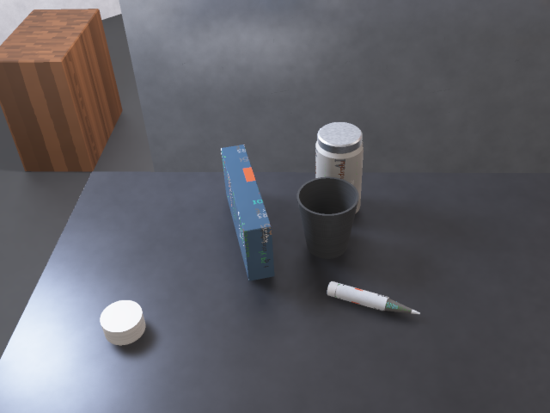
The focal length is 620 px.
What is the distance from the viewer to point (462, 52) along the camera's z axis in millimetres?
1235

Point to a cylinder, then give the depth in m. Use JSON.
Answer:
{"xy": [123, 322], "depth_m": 0.758}

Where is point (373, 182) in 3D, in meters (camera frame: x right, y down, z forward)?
(0.157, -0.038, 0.989)

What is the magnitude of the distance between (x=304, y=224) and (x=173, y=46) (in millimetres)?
608

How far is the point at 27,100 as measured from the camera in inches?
91.88

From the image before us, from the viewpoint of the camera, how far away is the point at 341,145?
33.00 inches

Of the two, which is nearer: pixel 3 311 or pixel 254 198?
pixel 254 198

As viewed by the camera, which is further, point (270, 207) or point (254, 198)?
point (270, 207)

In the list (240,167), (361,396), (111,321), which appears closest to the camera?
(361,396)

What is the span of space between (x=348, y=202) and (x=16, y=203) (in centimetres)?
189.0

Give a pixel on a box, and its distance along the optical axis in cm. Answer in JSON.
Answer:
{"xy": [248, 213], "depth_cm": 80.3}

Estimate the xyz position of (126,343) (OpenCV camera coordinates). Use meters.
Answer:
(-0.181, 0.168, 0.762)

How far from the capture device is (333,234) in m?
0.823

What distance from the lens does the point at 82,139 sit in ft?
7.983

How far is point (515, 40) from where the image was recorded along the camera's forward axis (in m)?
1.211

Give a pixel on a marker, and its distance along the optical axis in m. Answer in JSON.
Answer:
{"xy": [366, 298], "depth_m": 0.780}

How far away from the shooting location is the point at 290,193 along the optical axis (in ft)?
3.210

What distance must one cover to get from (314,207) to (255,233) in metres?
0.126

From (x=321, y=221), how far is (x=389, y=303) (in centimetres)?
13.4

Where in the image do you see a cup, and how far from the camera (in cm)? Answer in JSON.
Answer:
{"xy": [327, 228], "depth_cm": 81.4}

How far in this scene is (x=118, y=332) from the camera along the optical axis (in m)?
0.747
